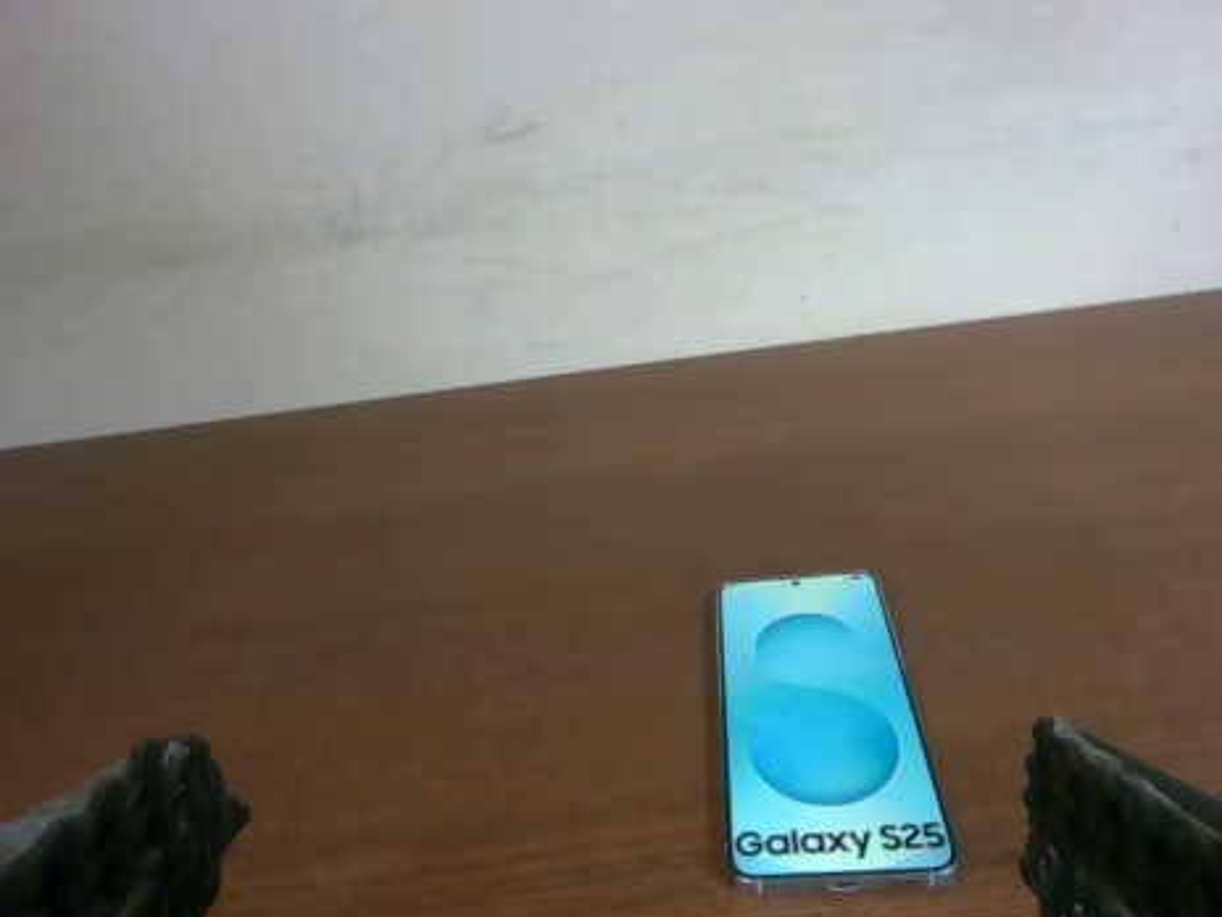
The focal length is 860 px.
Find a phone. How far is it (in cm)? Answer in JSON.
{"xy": [833, 802], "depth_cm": 27.9}
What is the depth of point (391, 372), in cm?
62.2
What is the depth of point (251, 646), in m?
0.40
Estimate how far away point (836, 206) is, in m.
0.58
